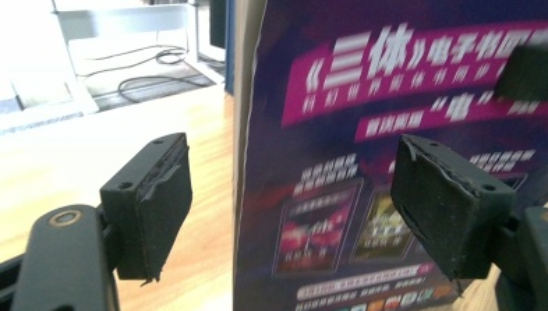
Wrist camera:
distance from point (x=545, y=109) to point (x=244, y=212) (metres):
0.15
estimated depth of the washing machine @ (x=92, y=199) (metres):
No washing machine in view
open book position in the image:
Not visible
